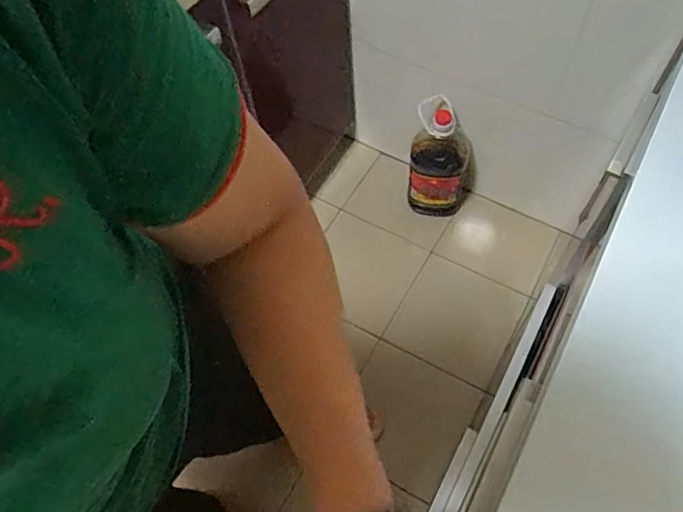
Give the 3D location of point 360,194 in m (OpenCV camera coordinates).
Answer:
(0.066, -0.190, 1.677)

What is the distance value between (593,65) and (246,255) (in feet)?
3.54

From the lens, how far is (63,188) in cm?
21.3

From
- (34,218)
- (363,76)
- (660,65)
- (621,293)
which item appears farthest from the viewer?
(363,76)

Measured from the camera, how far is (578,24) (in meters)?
1.08

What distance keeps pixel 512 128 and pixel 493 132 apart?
0.06 meters

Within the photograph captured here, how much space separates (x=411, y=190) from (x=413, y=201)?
0.05 meters

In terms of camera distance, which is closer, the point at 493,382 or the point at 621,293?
the point at 621,293

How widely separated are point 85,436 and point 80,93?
0.15 m

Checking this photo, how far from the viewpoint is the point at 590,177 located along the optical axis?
4.465ft

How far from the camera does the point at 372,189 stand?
1679mm

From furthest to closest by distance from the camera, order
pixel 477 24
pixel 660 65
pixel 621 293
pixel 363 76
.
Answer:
pixel 363 76
pixel 477 24
pixel 660 65
pixel 621 293

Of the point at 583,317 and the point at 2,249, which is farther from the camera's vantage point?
the point at 583,317

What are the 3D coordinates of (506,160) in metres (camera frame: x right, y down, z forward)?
(0.466, -0.267, 1.474)

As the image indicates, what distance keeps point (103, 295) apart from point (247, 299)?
0.12 m

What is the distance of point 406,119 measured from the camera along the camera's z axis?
5.143 ft

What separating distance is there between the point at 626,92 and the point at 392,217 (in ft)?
2.34

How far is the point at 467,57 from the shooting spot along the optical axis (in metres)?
1.31

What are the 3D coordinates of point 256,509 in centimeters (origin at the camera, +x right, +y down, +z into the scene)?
(-17.5, 53.9, 113.6)

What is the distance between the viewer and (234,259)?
0.35 meters

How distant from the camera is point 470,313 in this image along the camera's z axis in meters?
1.43

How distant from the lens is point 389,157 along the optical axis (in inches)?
67.54
